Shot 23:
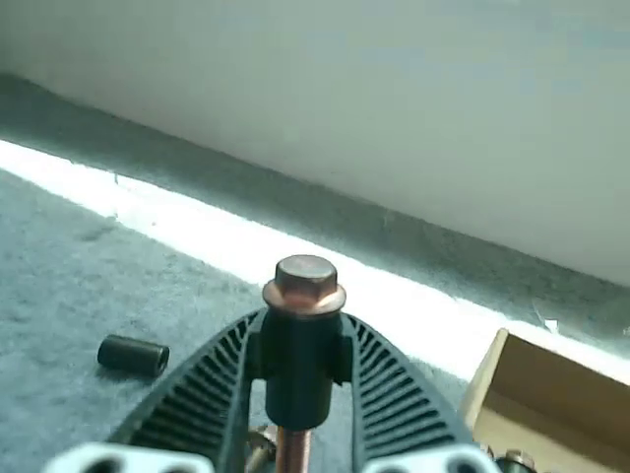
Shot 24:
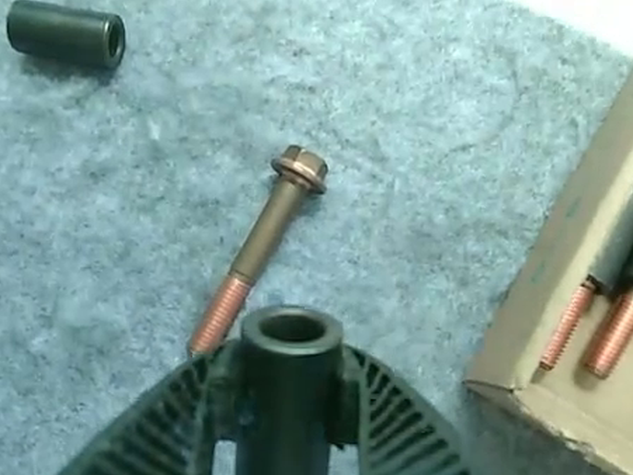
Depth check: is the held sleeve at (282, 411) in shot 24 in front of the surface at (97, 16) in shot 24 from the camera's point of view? yep
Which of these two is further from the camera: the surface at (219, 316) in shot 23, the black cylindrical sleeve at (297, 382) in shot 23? surface at (219, 316) in shot 23
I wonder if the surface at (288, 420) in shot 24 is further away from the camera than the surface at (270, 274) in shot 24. nope
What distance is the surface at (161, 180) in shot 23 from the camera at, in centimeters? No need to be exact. 46
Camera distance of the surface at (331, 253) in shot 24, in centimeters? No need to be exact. 21
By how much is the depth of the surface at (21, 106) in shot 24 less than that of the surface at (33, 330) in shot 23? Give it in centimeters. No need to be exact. 4
